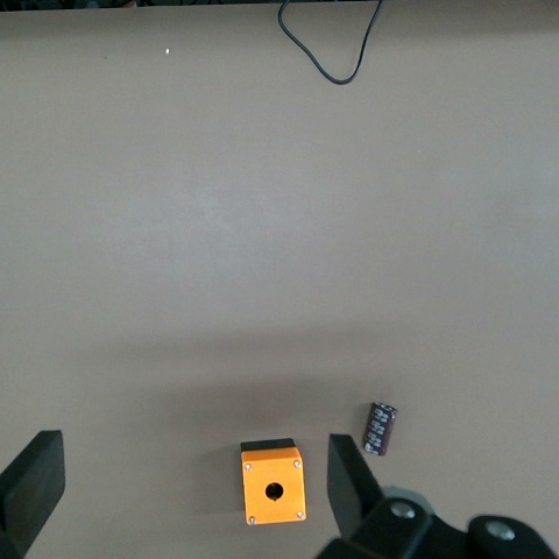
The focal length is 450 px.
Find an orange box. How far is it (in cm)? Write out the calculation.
Position in the image: (271, 462)
Opposite edges: (243, 484), (303, 479)
Size in pixels = sqrt((303 - 243)^2 + (484 - 479)^2) = 60 px
Actual size ≈ 7.3 cm
Depth = focal length * actual size / size in pixels = 450 * 7.3 / 60 = 54.8 cm
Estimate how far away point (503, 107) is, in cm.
59.0
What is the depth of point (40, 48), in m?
0.573
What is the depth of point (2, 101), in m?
0.574
